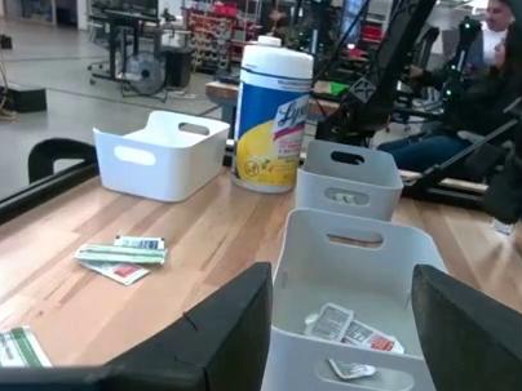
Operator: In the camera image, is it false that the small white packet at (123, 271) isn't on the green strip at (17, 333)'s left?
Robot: no
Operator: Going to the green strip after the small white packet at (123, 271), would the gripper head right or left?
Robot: left
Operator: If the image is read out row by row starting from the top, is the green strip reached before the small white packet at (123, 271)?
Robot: no
